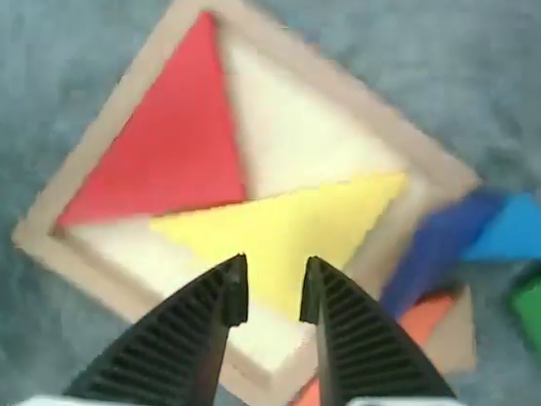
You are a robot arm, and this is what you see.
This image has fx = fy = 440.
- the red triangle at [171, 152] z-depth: 16.1 cm
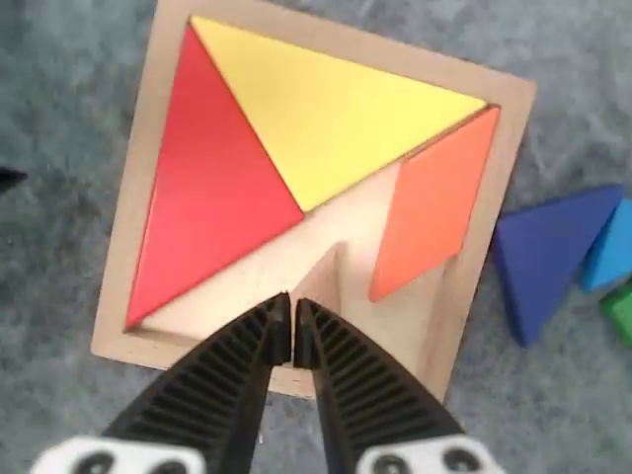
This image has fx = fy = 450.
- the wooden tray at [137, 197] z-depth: 14.4 cm
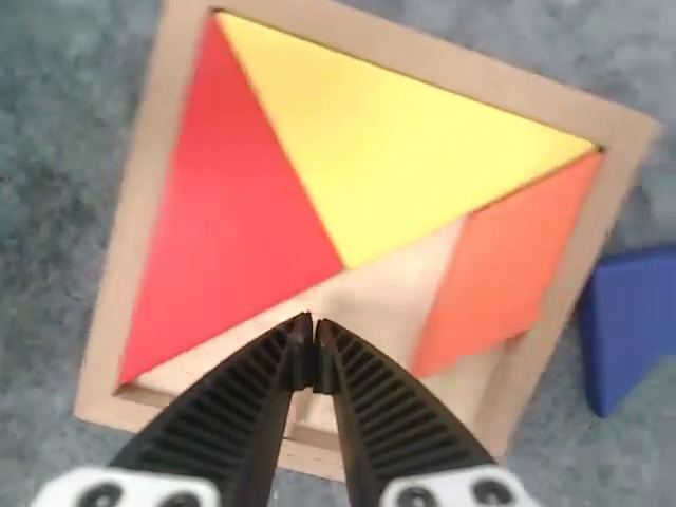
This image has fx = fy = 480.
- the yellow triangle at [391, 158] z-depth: 12.0 cm
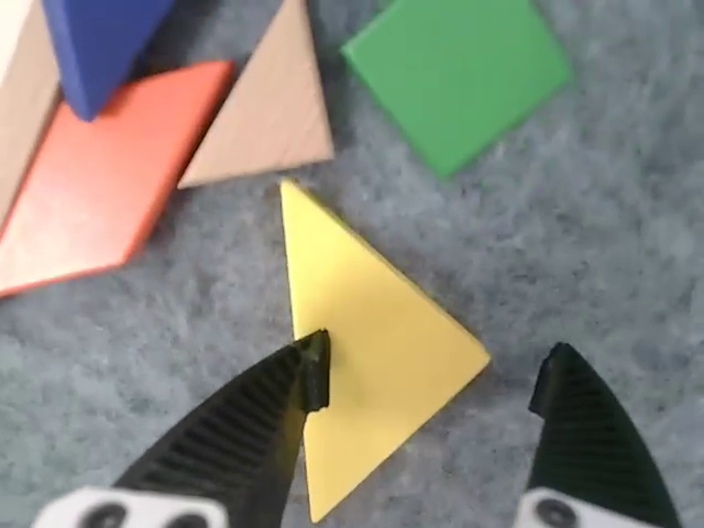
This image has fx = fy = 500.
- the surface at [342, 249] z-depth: 11.4 cm
